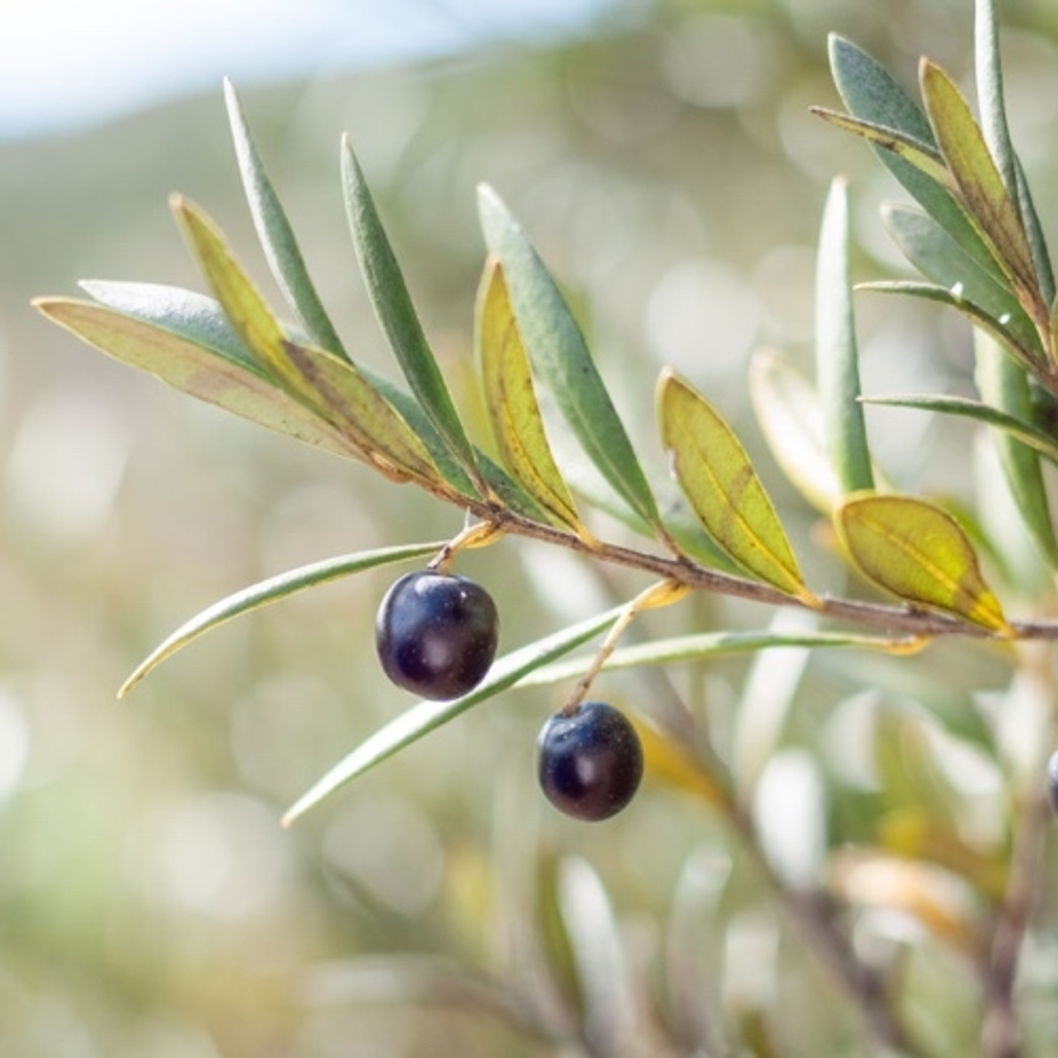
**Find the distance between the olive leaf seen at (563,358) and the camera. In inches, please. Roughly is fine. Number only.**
9

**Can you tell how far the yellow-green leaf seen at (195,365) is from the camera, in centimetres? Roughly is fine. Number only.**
21

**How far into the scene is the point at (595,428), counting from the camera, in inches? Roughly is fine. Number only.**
9

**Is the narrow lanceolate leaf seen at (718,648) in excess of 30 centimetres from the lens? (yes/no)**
No

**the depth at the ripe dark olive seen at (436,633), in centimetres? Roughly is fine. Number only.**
22

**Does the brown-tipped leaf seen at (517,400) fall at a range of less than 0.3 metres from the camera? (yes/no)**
Yes

